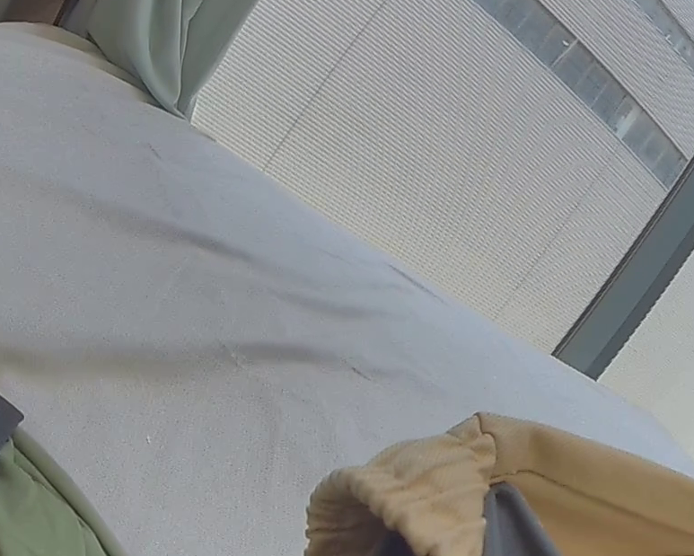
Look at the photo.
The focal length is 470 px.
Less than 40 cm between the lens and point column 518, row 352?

Nope

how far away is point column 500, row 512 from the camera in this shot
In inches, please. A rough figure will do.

Roughly 3 in.

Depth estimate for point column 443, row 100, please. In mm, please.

It's 1080 mm away.

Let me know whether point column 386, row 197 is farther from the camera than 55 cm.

Yep

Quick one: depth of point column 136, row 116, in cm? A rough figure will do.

It's about 69 cm away.

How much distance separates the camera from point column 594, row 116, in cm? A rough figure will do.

The camera is 113 cm from point column 594, row 116.

